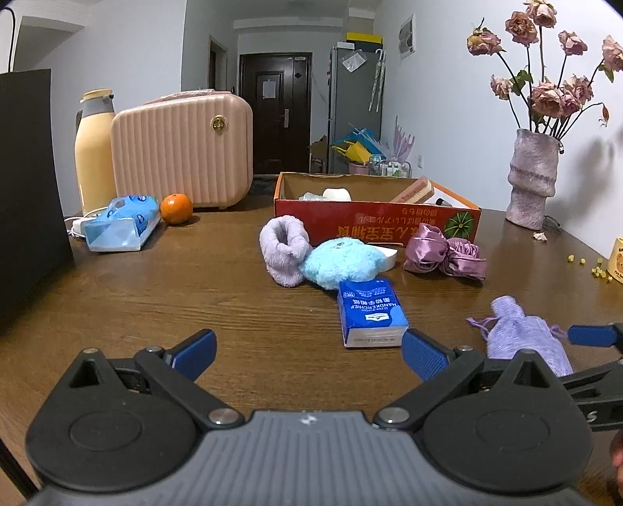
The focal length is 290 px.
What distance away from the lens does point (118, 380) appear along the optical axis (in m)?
0.067

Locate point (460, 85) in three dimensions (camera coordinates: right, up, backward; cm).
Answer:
(78.2, 90.9, -117.0)

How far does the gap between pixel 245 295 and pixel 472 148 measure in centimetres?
133.6

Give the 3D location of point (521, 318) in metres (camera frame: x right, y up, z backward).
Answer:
(0.197, -0.055, -0.217)

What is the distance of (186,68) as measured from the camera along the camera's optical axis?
7.220 ft

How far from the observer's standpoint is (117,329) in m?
0.240

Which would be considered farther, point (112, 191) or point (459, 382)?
point (112, 191)

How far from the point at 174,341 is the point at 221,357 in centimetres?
5.1

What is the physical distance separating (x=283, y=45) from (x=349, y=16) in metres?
1.391

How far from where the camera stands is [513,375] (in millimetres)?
69

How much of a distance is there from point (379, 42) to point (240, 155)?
3.041m

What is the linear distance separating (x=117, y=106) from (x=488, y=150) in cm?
315.1

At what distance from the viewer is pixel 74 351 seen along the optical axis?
20.1 centimetres

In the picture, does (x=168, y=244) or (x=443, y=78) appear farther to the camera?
(x=443, y=78)

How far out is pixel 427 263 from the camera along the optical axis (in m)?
0.332

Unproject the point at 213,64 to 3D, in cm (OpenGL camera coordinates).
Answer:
(-130.5, 263.9, -311.3)

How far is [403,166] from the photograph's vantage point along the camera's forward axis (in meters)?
1.958

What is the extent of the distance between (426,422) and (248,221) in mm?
499

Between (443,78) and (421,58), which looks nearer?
(443,78)

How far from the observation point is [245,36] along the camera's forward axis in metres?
3.587

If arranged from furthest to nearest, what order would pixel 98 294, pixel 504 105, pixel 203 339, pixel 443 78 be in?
pixel 443 78, pixel 504 105, pixel 98 294, pixel 203 339

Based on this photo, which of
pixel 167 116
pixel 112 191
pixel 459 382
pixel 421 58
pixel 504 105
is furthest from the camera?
pixel 421 58

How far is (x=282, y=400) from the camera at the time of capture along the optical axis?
0.189m
